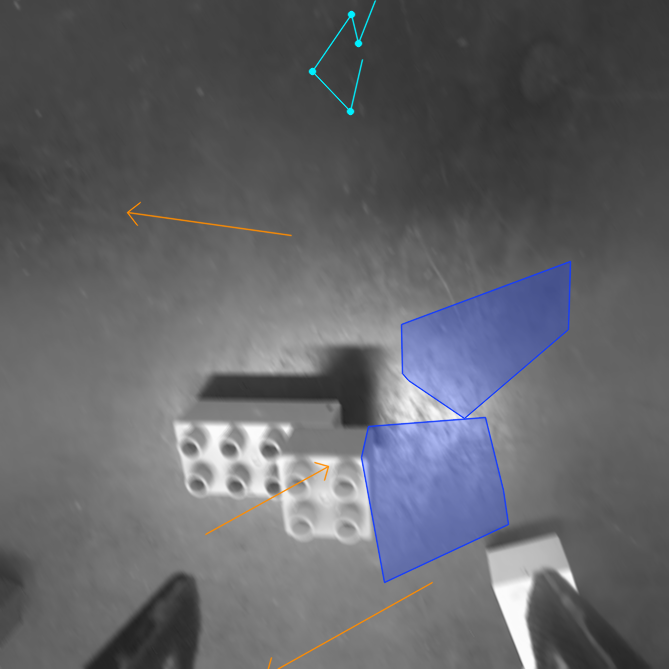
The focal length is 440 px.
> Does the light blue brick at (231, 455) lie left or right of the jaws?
left
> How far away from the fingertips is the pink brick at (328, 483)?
5.8 cm
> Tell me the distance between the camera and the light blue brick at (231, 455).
17.2 cm
